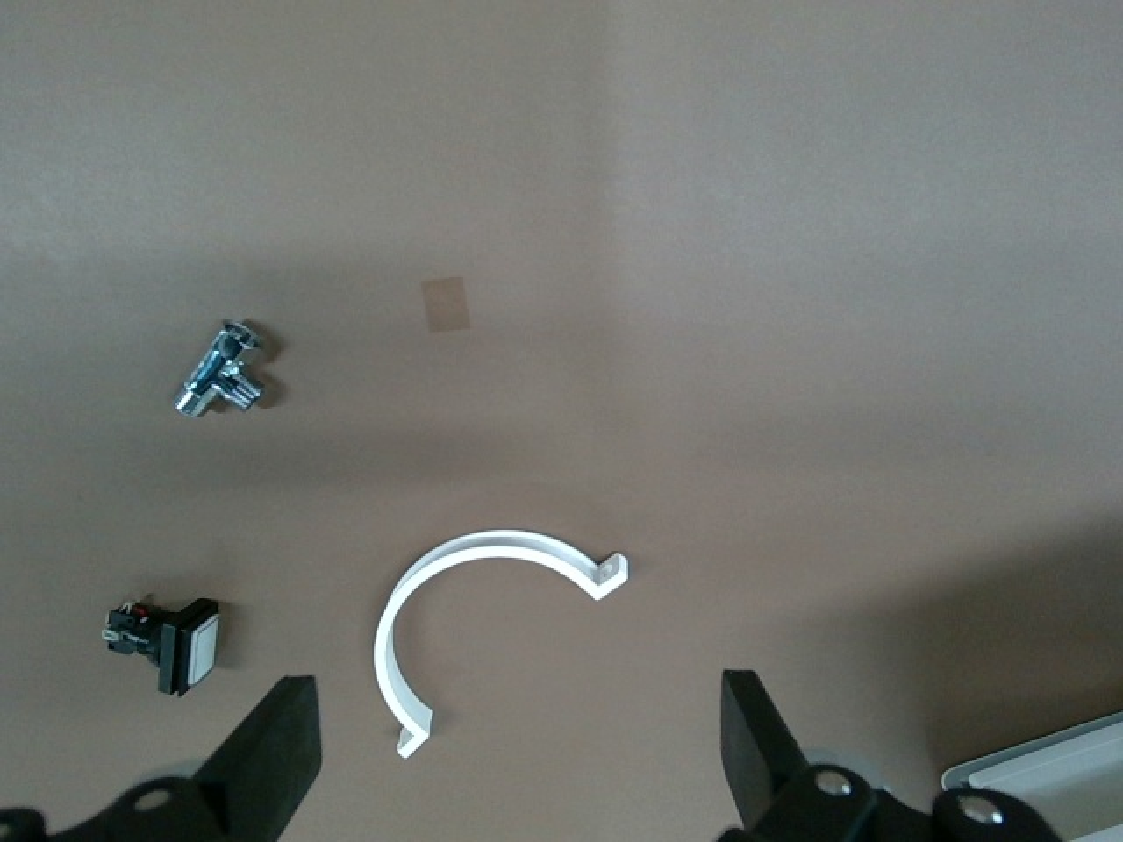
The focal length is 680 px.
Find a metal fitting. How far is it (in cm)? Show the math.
Pixel: (220, 369)
Edges: (201, 360), (259, 399)
Size in the image = √((259 - 201)² + (399 - 360)²) = 70 px
Real size ≈ 3.7 cm
Depth = focal length · real size / size in the image = 680 · 3.7 / 70 = 35.9 cm
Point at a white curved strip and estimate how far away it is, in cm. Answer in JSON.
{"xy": [418, 576], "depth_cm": 41.7}
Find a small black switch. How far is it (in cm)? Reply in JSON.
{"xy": [172, 641], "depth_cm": 40.5}
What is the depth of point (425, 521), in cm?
42.5
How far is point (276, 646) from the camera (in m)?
0.44
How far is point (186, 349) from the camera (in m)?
0.39
